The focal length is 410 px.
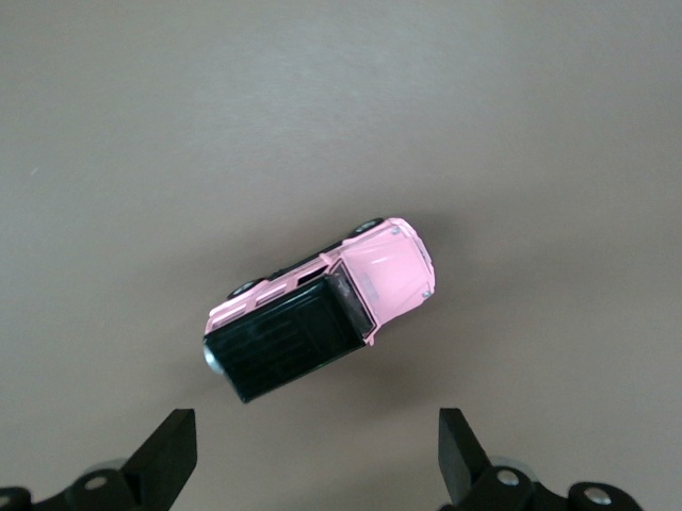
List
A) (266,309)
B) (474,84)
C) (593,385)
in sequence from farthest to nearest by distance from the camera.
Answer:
(593,385)
(474,84)
(266,309)

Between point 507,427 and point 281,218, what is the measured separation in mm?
201

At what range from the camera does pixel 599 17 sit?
220mm

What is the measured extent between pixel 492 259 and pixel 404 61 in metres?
0.124

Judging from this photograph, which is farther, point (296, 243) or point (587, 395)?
point (587, 395)

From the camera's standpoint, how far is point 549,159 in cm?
23.6

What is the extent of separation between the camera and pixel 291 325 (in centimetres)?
19.9

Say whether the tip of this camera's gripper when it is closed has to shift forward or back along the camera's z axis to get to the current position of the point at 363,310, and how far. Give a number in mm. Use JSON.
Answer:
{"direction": "forward", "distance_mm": 45}

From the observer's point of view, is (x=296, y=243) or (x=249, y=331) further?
(x=296, y=243)

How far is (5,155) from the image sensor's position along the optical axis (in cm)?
22.7

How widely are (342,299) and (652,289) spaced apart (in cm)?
20.1

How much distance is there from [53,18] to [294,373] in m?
0.221

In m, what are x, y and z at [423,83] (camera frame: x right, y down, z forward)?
(0.043, -0.097, 0.225)

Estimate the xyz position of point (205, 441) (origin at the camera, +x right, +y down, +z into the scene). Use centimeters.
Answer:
(-9.2, 12.0, 27.1)

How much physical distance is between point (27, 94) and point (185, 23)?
0.094 m

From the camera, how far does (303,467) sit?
276 mm

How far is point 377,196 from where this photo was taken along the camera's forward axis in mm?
238

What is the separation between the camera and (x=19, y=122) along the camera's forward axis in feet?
0.732

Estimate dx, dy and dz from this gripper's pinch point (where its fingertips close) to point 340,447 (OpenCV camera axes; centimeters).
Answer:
(0.8, 6.2, 10.9)

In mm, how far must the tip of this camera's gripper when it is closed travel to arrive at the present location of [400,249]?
92

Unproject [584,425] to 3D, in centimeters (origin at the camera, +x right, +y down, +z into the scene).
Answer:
(16.1, 11.1, 27.4)

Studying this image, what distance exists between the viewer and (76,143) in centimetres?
22.6

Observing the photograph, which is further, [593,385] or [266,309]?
[593,385]

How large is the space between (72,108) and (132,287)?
104mm

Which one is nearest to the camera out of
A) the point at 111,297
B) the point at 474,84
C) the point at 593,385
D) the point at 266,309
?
the point at 266,309

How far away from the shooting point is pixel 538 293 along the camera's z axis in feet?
0.831

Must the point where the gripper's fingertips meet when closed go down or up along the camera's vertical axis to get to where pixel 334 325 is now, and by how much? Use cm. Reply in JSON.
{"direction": "up", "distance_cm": 3.1}
